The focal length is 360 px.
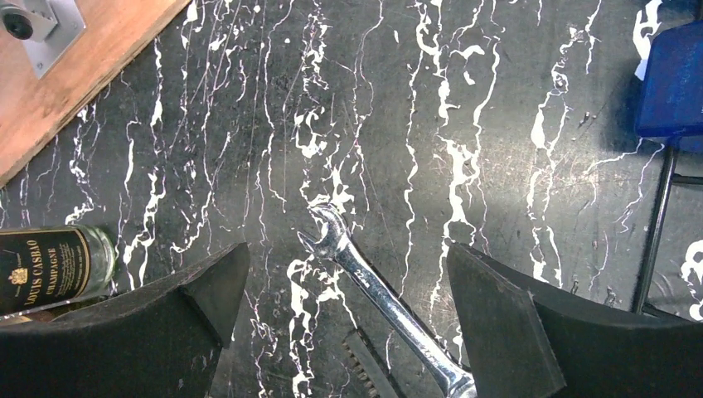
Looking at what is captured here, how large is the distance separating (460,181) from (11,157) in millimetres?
556

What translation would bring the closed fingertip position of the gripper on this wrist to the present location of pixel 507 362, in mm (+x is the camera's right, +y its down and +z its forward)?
(49, 24, -56)

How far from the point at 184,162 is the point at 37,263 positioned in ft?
0.528

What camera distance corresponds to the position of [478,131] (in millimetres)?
270

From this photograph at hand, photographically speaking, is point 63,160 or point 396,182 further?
point 63,160

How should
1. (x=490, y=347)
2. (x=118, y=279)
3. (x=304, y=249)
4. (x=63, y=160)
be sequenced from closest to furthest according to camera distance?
(x=490, y=347) < (x=304, y=249) < (x=118, y=279) < (x=63, y=160)

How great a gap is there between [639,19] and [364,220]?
234 millimetres

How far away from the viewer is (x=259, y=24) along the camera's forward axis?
1.107 ft

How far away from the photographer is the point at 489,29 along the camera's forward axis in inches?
10.47

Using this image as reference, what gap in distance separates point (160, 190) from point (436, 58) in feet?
1.009

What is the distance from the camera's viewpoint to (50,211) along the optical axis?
1.481 feet

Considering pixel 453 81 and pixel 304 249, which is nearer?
pixel 453 81

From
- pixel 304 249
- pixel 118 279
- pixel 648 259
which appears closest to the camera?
pixel 648 259

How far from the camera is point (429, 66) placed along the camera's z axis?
0.925ft

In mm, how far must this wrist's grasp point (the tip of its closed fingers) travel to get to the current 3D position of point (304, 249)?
179

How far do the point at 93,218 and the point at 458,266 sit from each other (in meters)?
0.452

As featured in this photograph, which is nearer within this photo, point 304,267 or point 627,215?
point 627,215

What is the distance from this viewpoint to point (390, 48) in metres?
0.293

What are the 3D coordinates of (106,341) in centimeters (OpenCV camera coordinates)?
(-4.3, 2.4, 6.3)

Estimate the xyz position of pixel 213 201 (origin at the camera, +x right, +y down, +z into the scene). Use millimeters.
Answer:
(-139, -2, 359)

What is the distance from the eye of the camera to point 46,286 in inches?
13.48

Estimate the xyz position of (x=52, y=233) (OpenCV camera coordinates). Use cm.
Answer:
(-30.4, 3.1, 36.1)

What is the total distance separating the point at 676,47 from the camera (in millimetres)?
188

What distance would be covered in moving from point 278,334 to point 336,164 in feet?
0.546

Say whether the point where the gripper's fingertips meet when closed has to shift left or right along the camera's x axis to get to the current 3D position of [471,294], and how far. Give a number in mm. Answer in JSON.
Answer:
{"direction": "right", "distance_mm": 48}

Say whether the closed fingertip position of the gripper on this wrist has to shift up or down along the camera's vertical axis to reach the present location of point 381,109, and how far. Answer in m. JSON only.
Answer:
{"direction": "up", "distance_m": 0.094}

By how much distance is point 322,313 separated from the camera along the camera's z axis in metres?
0.318
